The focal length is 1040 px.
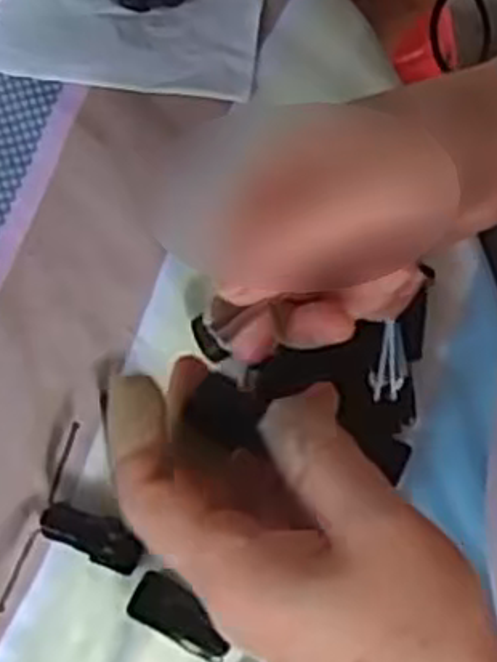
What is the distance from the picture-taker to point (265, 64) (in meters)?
0.52

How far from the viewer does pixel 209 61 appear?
52.0 centimetres

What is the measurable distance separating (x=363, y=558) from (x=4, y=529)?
0.860ft

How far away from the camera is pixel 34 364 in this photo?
1.635 ft

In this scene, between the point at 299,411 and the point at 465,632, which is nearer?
the point at 465,632

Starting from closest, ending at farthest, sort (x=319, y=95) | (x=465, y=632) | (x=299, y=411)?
(x=465, y=632)
(x=299, y=411)
(x=319, y=95)

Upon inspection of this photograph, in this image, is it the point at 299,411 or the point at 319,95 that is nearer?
the point at 299,411

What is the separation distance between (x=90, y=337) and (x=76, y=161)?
90mm

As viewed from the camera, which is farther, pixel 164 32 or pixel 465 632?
pixel 164 32

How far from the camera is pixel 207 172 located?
0.52m

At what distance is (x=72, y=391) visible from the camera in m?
0.49

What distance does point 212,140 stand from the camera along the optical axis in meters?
0.52

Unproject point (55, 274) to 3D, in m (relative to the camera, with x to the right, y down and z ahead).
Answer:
(-0.094, -0.028, 0.506)

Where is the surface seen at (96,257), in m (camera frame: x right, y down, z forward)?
(-0.074, -0.037, 0.507)

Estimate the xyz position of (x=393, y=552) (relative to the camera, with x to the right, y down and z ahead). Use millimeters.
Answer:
(36, 54, 265)

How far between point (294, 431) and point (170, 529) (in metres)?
0.04

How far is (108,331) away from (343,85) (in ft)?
0.56

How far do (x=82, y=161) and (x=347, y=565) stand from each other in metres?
0.31

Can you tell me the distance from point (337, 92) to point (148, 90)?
0.315ft

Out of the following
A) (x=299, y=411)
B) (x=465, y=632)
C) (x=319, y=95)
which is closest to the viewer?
(x=465, y=632)

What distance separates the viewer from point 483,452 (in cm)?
48.0

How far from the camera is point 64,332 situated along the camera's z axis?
50.1cm

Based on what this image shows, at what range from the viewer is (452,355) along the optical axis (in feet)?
1.63
